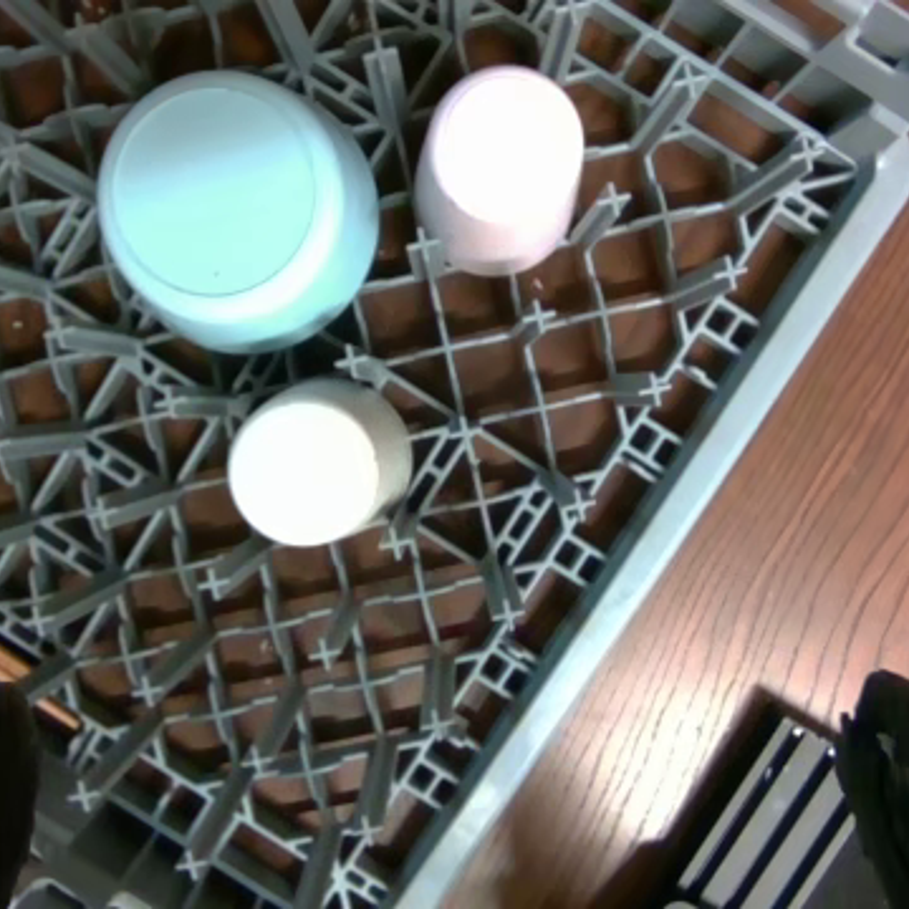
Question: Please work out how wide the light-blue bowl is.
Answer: 11.2 cm

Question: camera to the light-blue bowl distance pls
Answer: 31.8 cm

